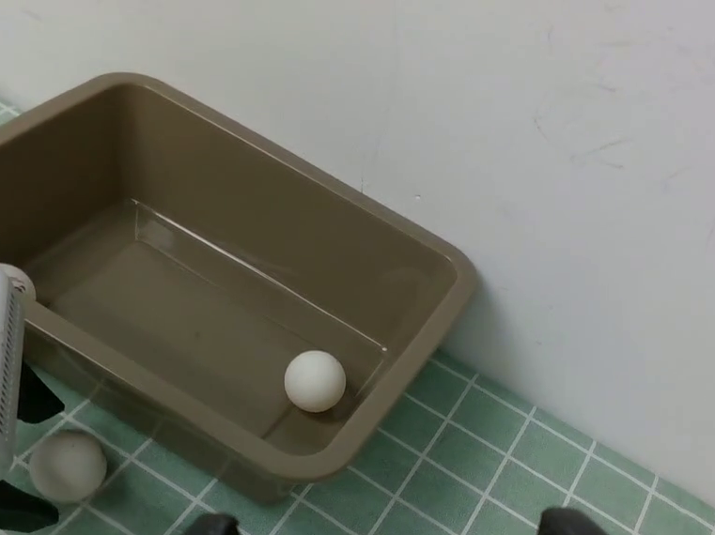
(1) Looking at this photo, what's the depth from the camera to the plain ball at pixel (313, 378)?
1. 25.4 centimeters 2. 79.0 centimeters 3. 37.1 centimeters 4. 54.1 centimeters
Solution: 4
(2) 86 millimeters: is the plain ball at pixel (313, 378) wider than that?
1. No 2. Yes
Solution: 1
